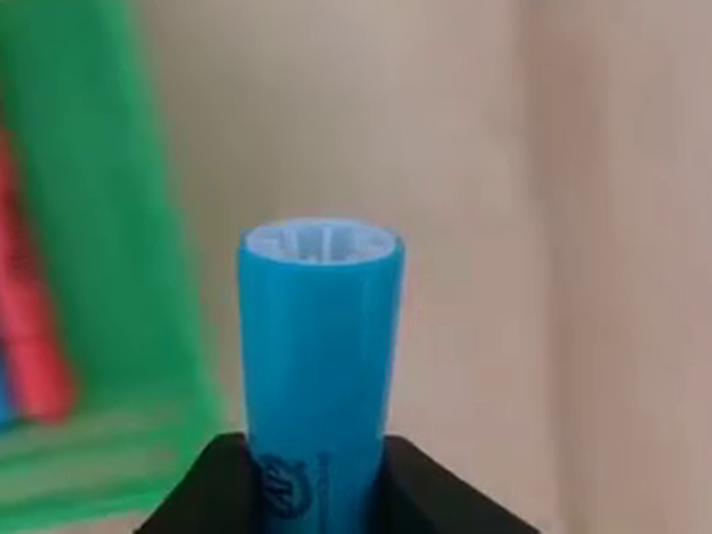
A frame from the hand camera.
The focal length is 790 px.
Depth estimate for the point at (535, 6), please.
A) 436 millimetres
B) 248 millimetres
B)
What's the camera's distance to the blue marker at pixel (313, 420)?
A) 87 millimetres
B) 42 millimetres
A)
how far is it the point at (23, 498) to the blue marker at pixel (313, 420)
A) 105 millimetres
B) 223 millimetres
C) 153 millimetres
C)
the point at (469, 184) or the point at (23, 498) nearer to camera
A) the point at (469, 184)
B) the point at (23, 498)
B)
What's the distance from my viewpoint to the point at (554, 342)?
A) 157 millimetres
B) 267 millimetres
B)
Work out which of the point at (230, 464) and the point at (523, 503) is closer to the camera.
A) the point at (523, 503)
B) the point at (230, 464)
B)
